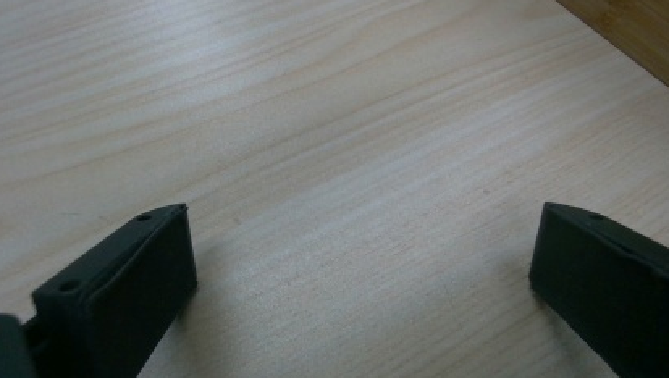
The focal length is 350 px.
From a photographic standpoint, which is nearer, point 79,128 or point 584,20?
point 79,128

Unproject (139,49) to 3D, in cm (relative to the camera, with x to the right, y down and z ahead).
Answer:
(-7.6, -5.4, 13.5)

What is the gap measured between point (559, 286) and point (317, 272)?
0.060 metres

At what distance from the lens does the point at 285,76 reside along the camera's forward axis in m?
0.131

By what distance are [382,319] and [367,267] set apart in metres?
0.015

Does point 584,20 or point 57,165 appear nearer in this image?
point 57,165

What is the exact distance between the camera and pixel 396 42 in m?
0.140

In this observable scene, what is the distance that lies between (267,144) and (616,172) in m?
0.117

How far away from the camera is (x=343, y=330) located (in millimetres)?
94

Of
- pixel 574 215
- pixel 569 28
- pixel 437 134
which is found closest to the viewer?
pixel 574 215

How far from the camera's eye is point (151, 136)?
118 millimetres

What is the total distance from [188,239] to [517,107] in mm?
118

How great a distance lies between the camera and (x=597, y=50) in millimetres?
141

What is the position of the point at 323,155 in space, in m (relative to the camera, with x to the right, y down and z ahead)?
(-0.004, -0.011, 0.117)

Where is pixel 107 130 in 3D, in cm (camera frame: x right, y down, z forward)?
(-7.8, -2.0, 11.9)

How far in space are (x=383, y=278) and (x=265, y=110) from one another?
0.070 metres

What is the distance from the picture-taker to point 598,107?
0.420 ft

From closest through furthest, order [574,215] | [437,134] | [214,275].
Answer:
[574,215] < [214,275] < [437,134]

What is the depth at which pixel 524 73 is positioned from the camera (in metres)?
0.134

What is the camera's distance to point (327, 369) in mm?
89

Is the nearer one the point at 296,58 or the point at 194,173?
the point at 194,173

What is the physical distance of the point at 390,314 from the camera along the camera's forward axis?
0.313 feet

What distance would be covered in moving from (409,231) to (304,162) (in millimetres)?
40
